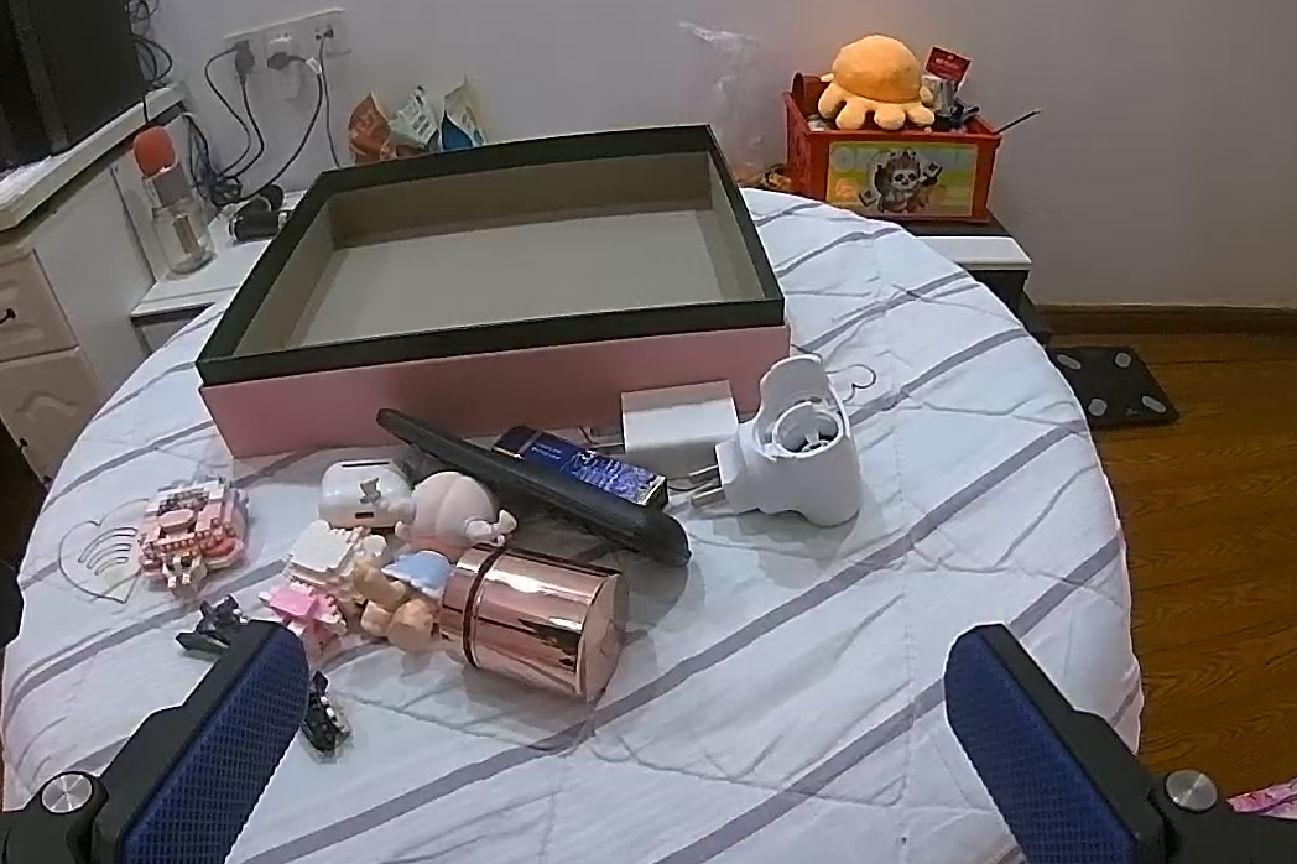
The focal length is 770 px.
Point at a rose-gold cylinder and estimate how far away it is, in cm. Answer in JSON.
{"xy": [545, 620], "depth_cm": 23.3}
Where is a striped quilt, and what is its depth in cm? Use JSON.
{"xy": [761, 682], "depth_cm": 24.5}
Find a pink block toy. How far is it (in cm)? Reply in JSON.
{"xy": [188, 527], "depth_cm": 29.6}
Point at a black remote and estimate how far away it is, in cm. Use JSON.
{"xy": [538, 483], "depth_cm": 28.2}
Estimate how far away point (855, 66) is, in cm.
105.9
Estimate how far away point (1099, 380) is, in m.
1.401
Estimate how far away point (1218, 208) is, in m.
1.312
